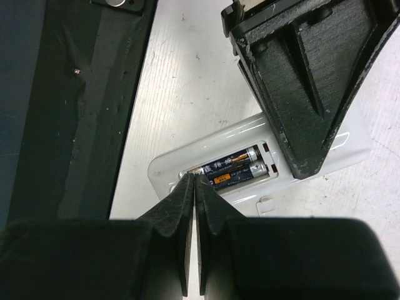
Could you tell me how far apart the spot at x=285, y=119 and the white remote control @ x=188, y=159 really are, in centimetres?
~5.9 cm
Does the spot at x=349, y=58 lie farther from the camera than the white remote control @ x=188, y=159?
no
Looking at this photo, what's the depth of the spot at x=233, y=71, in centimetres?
Approximately 31.3 cm.
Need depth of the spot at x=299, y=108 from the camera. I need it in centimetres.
Maybe 12.3 cm.
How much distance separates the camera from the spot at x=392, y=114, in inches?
The camera is 12.3 in from the spot at x=392, y=114.
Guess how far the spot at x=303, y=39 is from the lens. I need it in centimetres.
It's roughly 11.3 cm from the lens.
